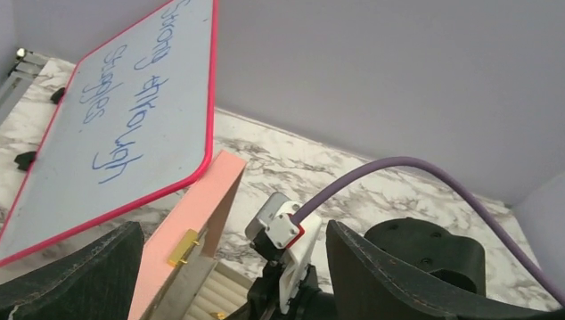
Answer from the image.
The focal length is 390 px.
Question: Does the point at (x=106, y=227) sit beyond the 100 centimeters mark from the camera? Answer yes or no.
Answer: No.

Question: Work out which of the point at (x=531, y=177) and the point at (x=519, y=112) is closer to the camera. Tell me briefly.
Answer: Going with the point at (x=519, y=112).

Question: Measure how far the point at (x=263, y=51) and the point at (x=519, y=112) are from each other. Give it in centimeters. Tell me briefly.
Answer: Roughly 52.8 centimeters.

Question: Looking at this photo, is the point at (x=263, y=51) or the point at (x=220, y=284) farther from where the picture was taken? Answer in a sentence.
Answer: The farther one is the point at (x=263, y=51).

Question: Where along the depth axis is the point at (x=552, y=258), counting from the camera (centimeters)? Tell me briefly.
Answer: 90.9 centimeters, roughly.

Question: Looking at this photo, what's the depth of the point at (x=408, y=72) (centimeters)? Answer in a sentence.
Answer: It's 73.6 centimeters away.

